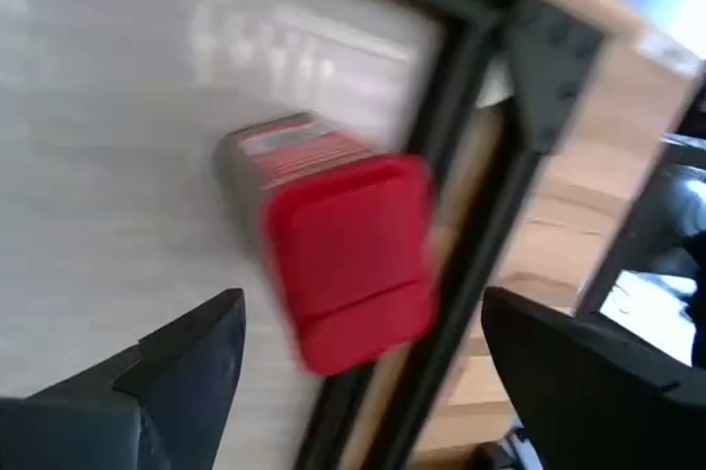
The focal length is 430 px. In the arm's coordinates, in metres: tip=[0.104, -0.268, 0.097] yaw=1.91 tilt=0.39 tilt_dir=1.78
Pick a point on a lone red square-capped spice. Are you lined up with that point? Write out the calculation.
Lone red square-capped spice: pixel (343, 259)
Spot straight below the gripper: (344, 281)
Error right in the picture ~ -0.001 m
Error up in the picture ~ 0.007 m
Picture right, in the arm's axes = (cos(yaw), sin(yaw)) = (cos(1.91), sin(1.91)) = (-0.333, 0.943)
Picture up, in the arm's axes = (-sin(yaw), cos(yaw)) = (-0.943, -0.333)
Move = error right * picture right + error up * picture up = -0.001 * (-0.333, 0.943) + 0.007 * (-0.943, -0.333) = (-0.006, -0.003) m
New position = tip + move = (0.104, -0.268) + (-0.006, -0.003) = (0.098, -0.271) m
Length of the move = sqrt((-0.006)**2 + (-0.003)**2) = 0.007 m
Lined up (within 0.02 m)? 0.007 < 0.02, so yes
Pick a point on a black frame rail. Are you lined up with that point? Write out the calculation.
Black frame rail: pixel (455, 259)
Spot straight below the gripper: (344, 281)
Error right in the picture ~ 0.111 m
Error up in the picture ~ -0.054 m (measured in the arm's xy plane; from this camera angle, the point appears above the landing spot)
Picture right, in the arm's axes = (cos(yaw), sin(yaw)) = (cos(1.91), sin(1.91)) = (-0.333, 0.943)
Picture up, in the arm's axes = (-sin(yaw), cos(yaw)) = (-0.943, -0.333)
Move = error right * picture right + error up * picture up = 0.111 * (-0.333, 0.943) + (-0.054) * (-0.943, -0.333) = (0.014, 0.123) m
New position = tip + move = (0.104, -0.268) + (0.014, 0.123) = (0.118, -0.145) m
Length of the move = sqrt(0.014**2 + 0.123**2) = 0.124 m
Lined up (within 0.02 m)? 0.124 >= 0.02, so no
